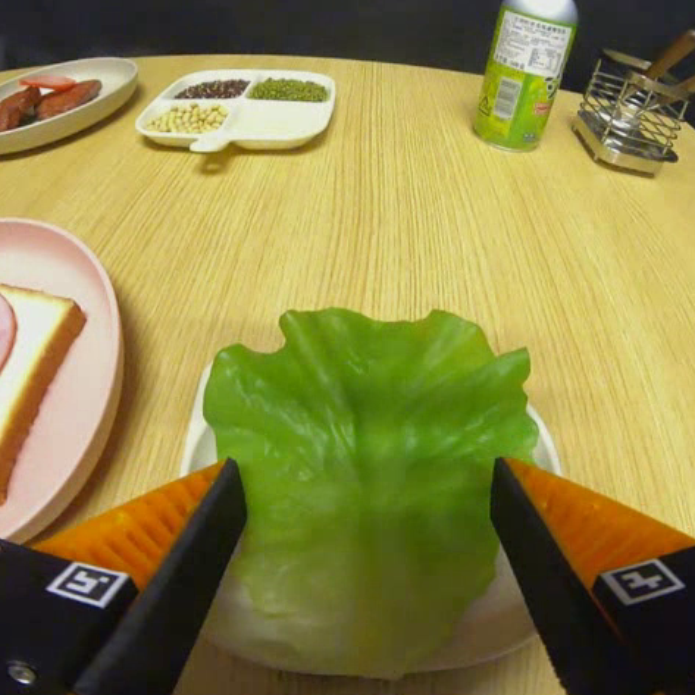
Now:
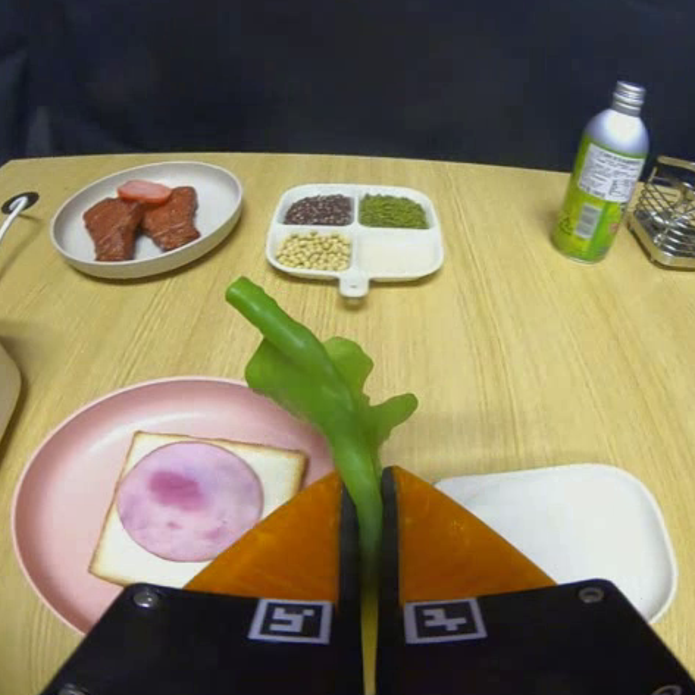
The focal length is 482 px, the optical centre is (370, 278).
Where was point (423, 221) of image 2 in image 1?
[320, 97]
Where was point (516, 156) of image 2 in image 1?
[455, 60]
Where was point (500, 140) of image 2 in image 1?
[441, 48]
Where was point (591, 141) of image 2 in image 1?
[508, 9]
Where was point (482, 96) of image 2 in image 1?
[422, 1]
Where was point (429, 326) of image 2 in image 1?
[291, 192]
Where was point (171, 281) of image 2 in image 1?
[43, 155]
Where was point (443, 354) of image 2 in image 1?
[296, 219]
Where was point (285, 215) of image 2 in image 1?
[174, 94]
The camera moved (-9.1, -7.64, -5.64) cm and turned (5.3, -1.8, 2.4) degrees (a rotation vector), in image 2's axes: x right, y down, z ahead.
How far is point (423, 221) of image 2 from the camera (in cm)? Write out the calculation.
In image 1: (320, 97)
Lens distortion: too large to triangulate
Depth by eye ≈ 47.7 cm
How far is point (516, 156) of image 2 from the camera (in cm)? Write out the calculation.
In image 1: (455, 60)
Lens distortion: too large to triangulate
Depth by eye ≈ 69.3 cm
